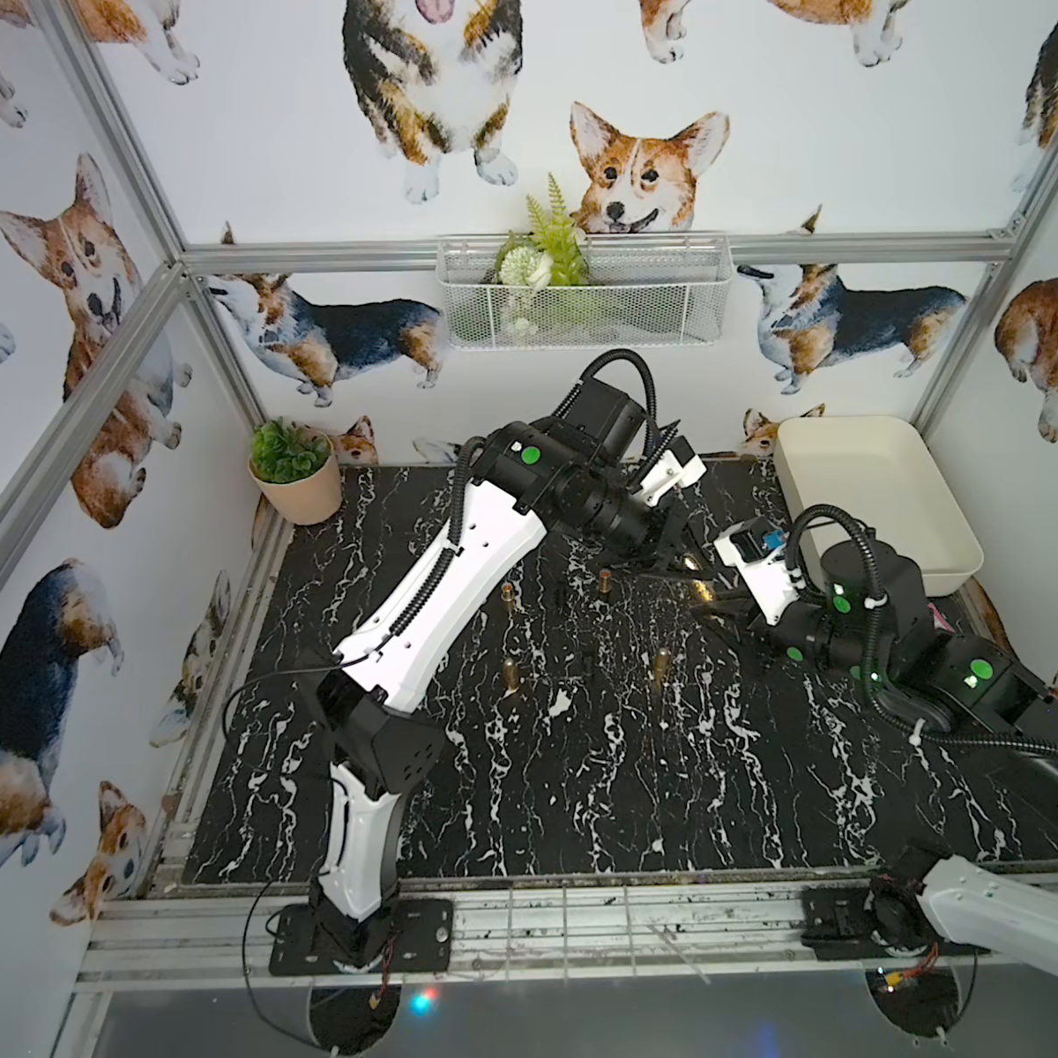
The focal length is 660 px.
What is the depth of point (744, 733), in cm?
91.0
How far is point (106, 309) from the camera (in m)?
0.802
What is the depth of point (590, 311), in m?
0.884
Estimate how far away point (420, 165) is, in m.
0.869
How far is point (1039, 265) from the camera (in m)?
0.937
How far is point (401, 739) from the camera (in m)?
0.486
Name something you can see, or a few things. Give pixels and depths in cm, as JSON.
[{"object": "artificial fern with white flower", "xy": [548, 252], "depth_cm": 83.2}, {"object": "small potted green plant", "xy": [296, 467], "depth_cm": 105.2}, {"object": "aluminium front rail frame", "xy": [653, 932], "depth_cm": 76.2}]
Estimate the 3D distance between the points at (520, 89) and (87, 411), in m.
0.626
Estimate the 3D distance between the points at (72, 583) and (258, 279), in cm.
50.3
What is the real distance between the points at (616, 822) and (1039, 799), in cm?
49.4
